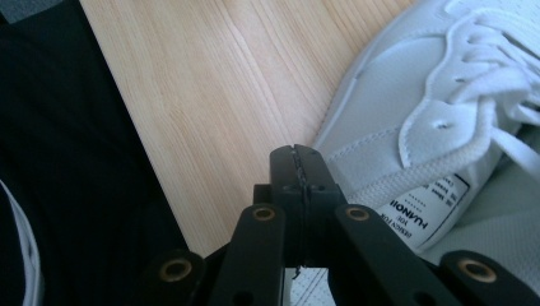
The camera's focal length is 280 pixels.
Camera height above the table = 177 mm
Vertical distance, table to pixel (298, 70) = 0 mm
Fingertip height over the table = 66 mm
